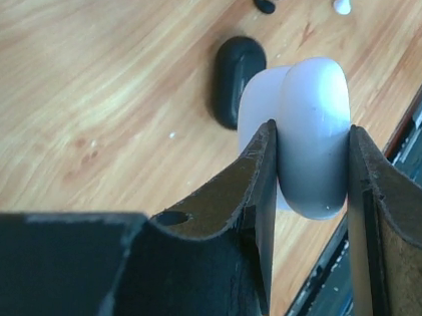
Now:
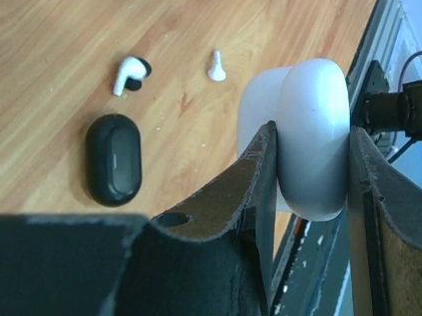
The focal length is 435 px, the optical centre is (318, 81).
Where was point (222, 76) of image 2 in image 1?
[346, 9]
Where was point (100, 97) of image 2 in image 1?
[233, 15]
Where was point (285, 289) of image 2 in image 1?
hidden
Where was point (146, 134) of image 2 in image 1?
[270, 60]
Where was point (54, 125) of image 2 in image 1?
[190, 39]
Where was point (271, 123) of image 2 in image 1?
on the gripper
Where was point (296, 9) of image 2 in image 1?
out of view
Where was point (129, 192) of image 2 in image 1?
hidden
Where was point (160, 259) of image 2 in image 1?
on the gripper
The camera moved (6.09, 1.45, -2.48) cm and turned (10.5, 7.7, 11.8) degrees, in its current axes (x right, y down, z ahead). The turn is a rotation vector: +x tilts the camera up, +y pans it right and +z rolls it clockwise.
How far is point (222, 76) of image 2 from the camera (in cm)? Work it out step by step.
Match in image 1: (346, 9)
Lens distortion: small
With the camera's turn undone = (346, 9) rotated by (-10.5, -7.7, -11.8) degrees = (281, 91)
Shift in x = 281 − 222 = 59 px
Pixels from centre = 281 − 318 = -37 px
Depth = (focal length × move right − pixels from centre × move ahead) / shift = (435 × 6.09 − (-37) × (-2.48)) / 59 = (2649.15 − 91.76) / 59 = 2557.39 / 59 = 43.3 cm
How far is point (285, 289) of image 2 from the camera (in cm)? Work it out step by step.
Match in image 1: hidden, so can't triangulate
Estimated depth ≈ 49.1 cm
